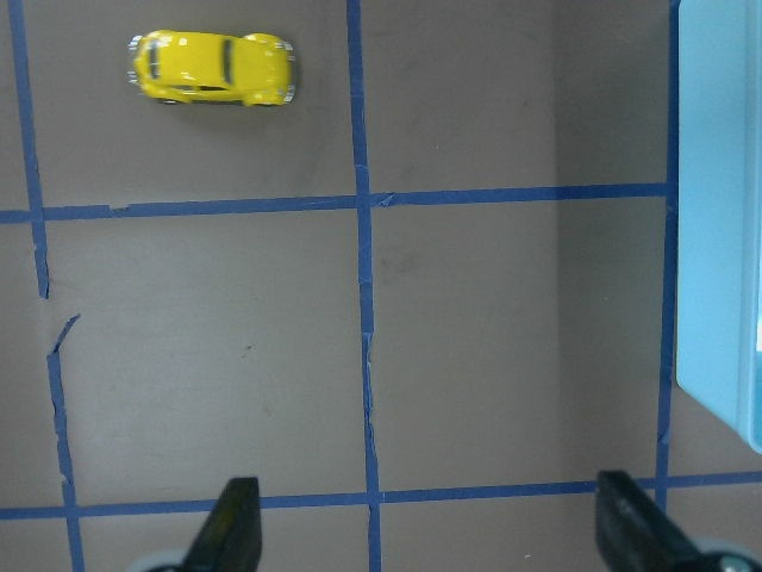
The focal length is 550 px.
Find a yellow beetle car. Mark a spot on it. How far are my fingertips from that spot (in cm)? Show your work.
Where the fingertips would meet: at (425, 489), depth ≈ 16.0 cm
Yellow beetle car: at (179, 66), depth ≈ 37.4 cm
Ahead = object depth - fingertip depth = 37.4 - 16.0 = 21.4 cm
Right of the fingertips ≈ -15.3 cm
Down from the fingertips ≈ -20.7 cm
Total distance = √(ahead² + right² + down²) = √(21.4² + (-15.3)² + (-20.7)²) = 33.5 cm
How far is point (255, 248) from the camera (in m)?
0.425
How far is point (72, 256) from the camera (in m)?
0.421
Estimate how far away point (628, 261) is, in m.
0.433
